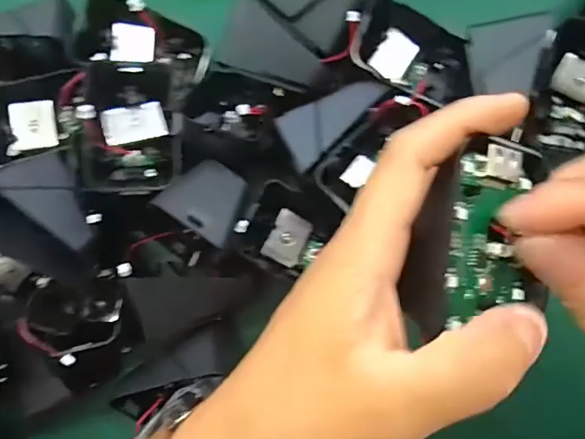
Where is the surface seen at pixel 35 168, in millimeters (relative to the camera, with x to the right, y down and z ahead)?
(-131, -26, 252)

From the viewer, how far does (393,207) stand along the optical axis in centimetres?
15.2

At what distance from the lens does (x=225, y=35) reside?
0.27 m

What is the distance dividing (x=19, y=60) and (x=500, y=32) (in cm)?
27.4

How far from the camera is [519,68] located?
0.825ft

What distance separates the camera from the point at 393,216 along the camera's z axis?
15.1 cm

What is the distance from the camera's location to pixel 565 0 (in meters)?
0.31

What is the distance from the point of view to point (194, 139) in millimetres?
237

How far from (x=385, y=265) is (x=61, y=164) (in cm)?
18.6

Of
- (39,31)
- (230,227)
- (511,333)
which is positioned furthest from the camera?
(39,31)

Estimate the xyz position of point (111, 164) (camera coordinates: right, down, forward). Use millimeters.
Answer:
(-91, -28, 249)

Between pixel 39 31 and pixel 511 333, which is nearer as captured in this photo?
pixel 511 333

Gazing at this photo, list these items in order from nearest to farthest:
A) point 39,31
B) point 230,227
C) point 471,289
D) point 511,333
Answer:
1. point 511,333
2. point 471,289
3. point 230,227
4. point 39,31

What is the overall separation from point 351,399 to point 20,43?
10.96 inches

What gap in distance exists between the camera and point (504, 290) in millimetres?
166

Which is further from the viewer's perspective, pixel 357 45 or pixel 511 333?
pixel 357 45

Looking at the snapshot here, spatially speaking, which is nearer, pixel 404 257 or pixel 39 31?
pixel 404 257

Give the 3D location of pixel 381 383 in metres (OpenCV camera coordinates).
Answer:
(0.024, 0.045, 0.135)

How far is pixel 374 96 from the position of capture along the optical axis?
25.2 cm

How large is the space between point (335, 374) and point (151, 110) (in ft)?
0.60

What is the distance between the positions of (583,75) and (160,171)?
0.23m

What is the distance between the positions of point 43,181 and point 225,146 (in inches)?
3.63

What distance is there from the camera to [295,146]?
0.837ft
